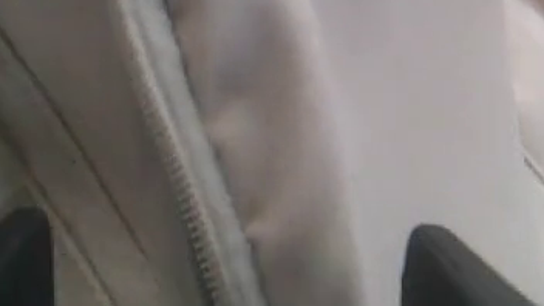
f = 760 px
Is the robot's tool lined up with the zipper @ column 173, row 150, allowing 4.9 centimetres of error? Yes.
